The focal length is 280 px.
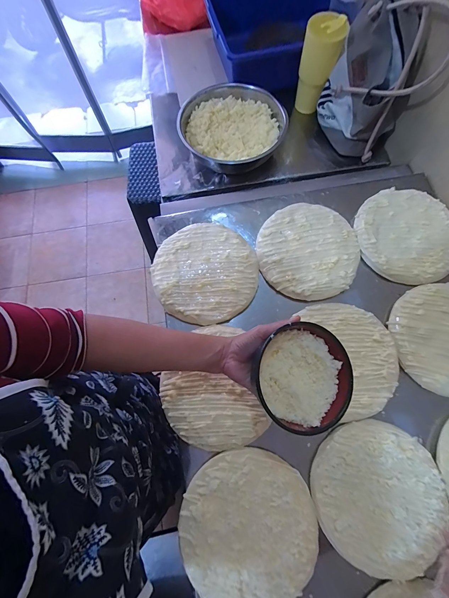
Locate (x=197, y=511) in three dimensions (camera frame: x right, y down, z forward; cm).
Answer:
(-4.1, 31.7, 41.1)

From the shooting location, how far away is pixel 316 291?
520 millimetres

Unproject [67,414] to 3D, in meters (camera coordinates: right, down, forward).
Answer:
(-0.134, 0.099, 0.237)

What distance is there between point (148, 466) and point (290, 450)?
228 mm

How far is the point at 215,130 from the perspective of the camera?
0.72 m

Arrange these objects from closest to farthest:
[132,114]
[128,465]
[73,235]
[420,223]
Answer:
[128,465] < [420,223] < [73,235] < [132,114]

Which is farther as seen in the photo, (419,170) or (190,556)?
(419,170)

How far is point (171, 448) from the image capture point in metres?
0.67

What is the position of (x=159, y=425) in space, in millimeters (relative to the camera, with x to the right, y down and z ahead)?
(-148, 289, 628)

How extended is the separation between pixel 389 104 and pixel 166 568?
1124 millimetres

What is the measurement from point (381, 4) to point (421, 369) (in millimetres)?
750

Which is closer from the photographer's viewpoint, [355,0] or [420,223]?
[420,223]

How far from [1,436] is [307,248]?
0.51 meters

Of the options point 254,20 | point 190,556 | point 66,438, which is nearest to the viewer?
point 66,438

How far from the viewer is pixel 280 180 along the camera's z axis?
0.71 meters

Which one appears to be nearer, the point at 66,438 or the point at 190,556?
the point at 66,438

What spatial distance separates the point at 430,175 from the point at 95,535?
82.2 cm

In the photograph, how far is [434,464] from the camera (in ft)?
1.42

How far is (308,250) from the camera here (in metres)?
0.54

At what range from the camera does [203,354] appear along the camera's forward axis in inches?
15.90

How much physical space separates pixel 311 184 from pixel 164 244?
1.189 feet

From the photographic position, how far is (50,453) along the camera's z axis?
8.32 inches

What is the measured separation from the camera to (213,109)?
71.7 cm
